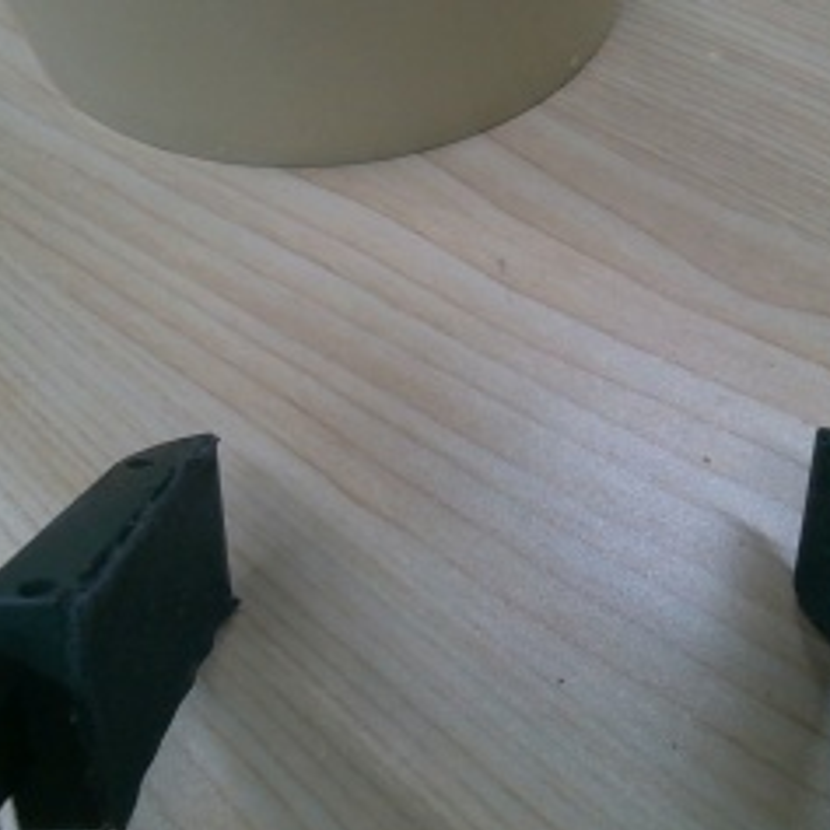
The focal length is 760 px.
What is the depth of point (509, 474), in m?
0.11
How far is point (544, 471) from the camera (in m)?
0.11
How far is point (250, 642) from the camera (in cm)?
9.9
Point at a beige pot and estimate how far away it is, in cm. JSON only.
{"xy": [292, 82], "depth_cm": 12.6}
